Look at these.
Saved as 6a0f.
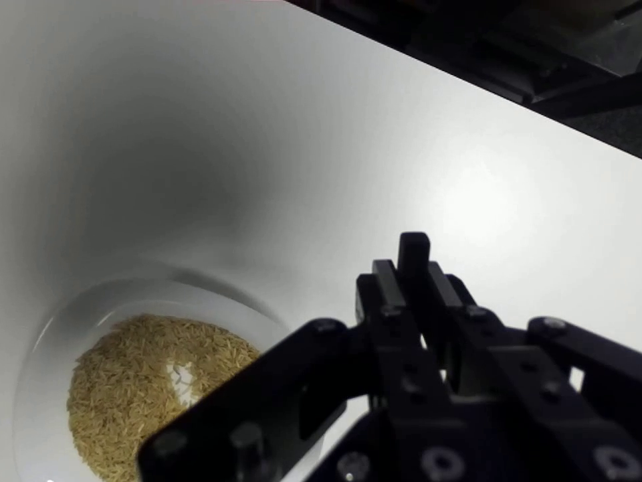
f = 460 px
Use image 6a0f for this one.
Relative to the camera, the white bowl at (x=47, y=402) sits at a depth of 33.2 centimetres.
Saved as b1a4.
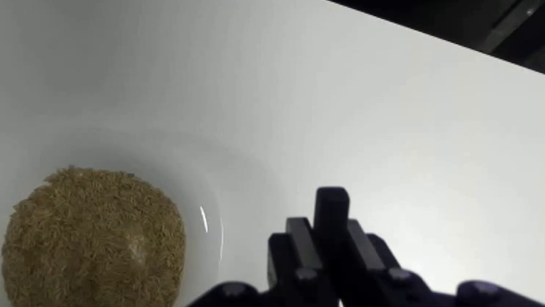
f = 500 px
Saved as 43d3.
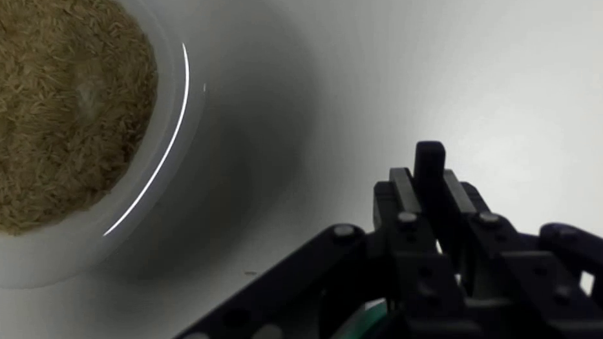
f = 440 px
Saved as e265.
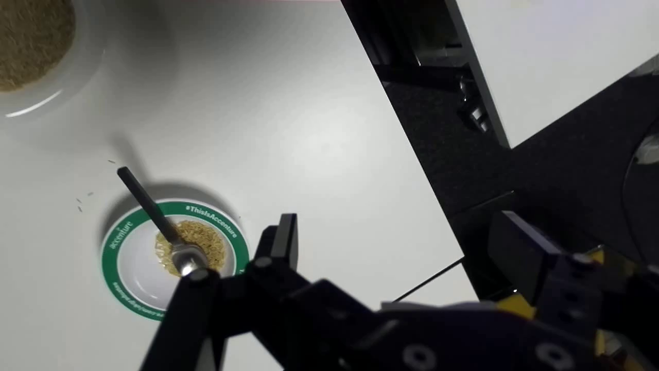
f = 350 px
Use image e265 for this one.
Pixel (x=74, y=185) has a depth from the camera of 40.5 centimetres.
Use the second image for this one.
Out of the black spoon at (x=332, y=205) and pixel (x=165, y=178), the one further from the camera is pixel (x=165, y=178).
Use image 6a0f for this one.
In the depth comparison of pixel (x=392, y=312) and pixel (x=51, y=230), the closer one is pixel (x=392, y=312).
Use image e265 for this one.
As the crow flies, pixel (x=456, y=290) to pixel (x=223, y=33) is 51.1 centimetres.
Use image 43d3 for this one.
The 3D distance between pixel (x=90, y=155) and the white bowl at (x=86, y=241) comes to 5.1 centimetres.
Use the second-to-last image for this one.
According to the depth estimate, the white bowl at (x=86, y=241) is 27.5 centimetres from the camera.
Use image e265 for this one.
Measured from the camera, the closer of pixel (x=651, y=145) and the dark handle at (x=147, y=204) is the dark handle at (x=147, y=204).
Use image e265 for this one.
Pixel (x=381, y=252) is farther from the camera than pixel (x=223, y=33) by 13.9 centimetres.
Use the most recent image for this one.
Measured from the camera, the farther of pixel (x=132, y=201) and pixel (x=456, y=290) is pixel (x=456, y=290).
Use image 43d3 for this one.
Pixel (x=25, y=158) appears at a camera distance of 27.6 centimetres.
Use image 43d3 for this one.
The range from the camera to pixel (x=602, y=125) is 28.6 centimetres.
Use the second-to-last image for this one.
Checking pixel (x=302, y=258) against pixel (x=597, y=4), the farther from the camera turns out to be pixel (x=597, y=4).
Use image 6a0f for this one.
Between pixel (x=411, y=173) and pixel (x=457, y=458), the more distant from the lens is pixel (x=411, y=173).
